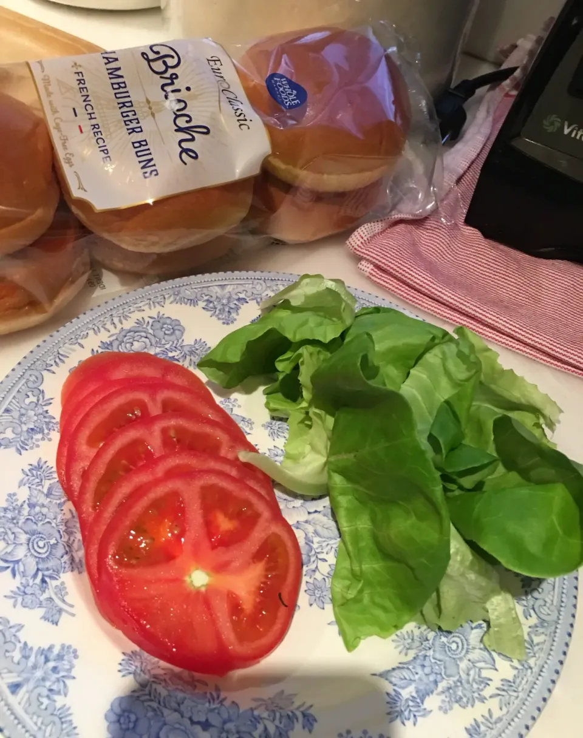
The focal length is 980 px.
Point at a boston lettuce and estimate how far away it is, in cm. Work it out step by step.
Pixel: (384, 520)
Endpoints: (385, 635), (388, 392)
Size in the image = sqrt((388 - 385)^2 + (635 - 392)^2) = 243 px
Real size ≈ 10.7 cm
Depth = focal length * real size / size in the image = 980 * 10.7 / 243 = 43.2 cm
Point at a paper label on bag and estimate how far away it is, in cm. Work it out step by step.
Pixel: (150, 122)
Endpoints: (46, 113), (263, 127)
Size in the image = sqrt((263 - 46)^2 + (127 - 113)^2) = 217 px
Real size ≈ 11.1 cm
Depth = focal length * real size / size in the image = 980 * 11.1 / 217 = 50.1 cm
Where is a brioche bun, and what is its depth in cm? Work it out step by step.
Pixel: (170, 218)
Endpoints: (87, 227), (248, 208)
Size in the image = sqrt((248 - 87)^2 + (227 - 208)^2) = 162 px
Real size ≈ 8.3 cm
Depth = focal length * real size / size in the image = 980 * 8.3 / 162 = 50.2 cm
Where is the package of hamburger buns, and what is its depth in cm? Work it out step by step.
Pixel: (337, 130)
Endpoints: (329, 27), (347, 232)
Size in the image = sqrt((347 - 329)^2 + (232 - 27)^2) = 206 px
Real size ≈ 11.3 cm
Depth = focal length * real size / size in the image = 980 * 11.3 / 206 = 53.8 cm
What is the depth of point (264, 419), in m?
0.503
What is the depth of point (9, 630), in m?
0.414
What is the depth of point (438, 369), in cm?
47.3
